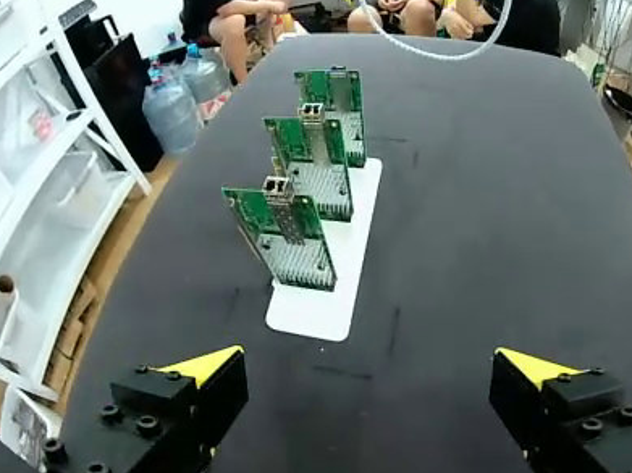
<question>Along the viewing direction, how far away is pixel [605, 307]?
[1] 25.2 cm
[2] 14.8 cm</question>
<answer>[1] 25.2 cm</answer>
<question>Along the viewing direction, how far away is pixel [446, 42]?
[1] 58.8 cm
[2] 127.1 cm</question>
<answer>[1] 58.8 cm</answer>
<question>Along the viewing direction, how far away is pixel [430, 409]?
[1] 17.4 cm
[2] 12.2 cm
[3] 8.6 cm
[4] 24.8 cm</question>
<answer>[4] 24.8 cm</answer>
<question>Along the viewing direction, how far away is pixel [624, 171]?
[1] 33.5 cm
[2] 55.1 cm
[3] 90.4 cm
[4] 148.5 cm</question>
<answer>[1] 33.5 cm</answer>
<question>Along the viewing direction, how far away is pixel [207, 96]?
[1] 167.7 cm
[2] 90.2 cm</question>
<answer>[1] 167.7 cm</answer>
<question>Along the viewing direction, how far away is pixel [464, 265]?
[1] 19.0 cm
[2] 31.7 cm
[3] 11.4 cm</question>
<answer>[2] 31.7 cm</answer>
